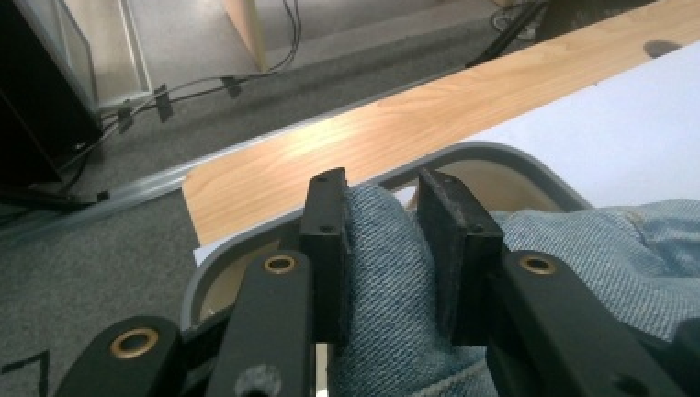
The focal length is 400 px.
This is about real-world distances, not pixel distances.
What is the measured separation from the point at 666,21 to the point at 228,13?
71.10 inches

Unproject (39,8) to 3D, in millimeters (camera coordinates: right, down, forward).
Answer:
(-900, -551, 1126)

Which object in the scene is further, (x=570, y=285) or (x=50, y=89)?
(x=50, y=89)

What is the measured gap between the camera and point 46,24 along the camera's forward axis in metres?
1.129

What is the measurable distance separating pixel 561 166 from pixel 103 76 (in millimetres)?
1798

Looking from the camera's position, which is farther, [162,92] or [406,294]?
[162,92]

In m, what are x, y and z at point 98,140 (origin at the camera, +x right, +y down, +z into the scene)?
(-0.840, -0.193, 1.304)

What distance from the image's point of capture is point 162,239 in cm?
111.5

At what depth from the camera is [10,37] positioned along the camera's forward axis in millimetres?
948

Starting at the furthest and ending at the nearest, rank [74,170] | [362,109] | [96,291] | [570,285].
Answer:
[74,170]
[96,291]
[362,109]
[570,285]

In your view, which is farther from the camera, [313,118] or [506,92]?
[313,118]

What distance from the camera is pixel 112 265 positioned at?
1068 millimetres

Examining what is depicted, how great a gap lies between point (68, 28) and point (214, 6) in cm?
73.8

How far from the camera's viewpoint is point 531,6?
4.839 feet

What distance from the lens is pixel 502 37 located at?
1.505m

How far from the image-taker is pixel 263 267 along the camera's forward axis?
7.2cm

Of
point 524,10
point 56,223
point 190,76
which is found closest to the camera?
point 56,223

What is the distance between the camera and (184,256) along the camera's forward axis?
3.552 feet

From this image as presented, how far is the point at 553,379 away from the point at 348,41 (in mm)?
1789

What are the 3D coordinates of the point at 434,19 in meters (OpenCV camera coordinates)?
(0.378, -0.805, 1.790)

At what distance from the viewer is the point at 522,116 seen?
0.371 metres

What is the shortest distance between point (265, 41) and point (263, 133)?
1.891ft

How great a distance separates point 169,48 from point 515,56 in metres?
1.665
